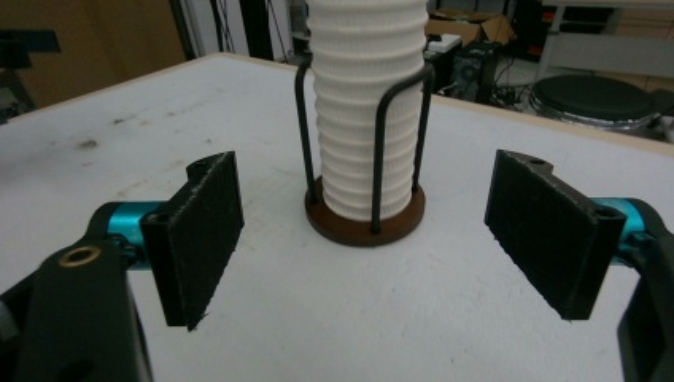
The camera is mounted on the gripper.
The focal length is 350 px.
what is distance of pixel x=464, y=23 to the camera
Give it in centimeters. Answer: 235.6
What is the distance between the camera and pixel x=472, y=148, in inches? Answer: 15.2
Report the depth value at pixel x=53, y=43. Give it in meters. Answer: 0.374
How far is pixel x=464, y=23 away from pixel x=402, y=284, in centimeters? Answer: 257.0
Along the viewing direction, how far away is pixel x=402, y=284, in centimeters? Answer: 24.6
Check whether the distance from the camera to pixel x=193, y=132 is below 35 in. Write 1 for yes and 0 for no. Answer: 1
